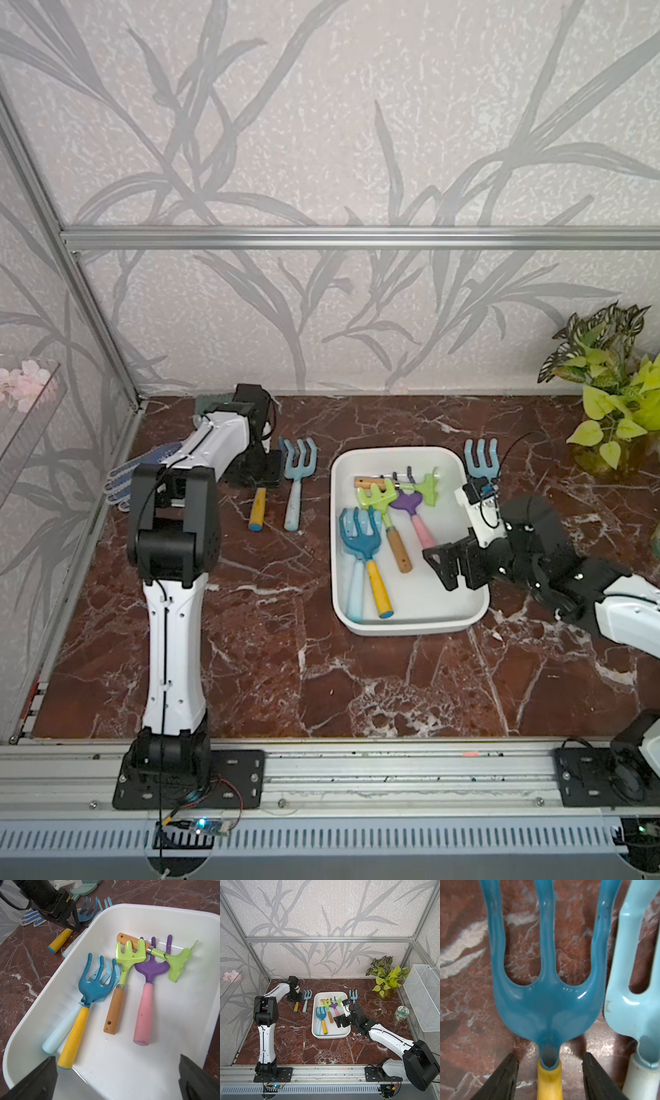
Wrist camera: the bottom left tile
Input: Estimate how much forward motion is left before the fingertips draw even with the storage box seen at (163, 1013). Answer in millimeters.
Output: 118 mm.
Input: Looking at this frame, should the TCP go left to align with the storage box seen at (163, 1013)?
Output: No.
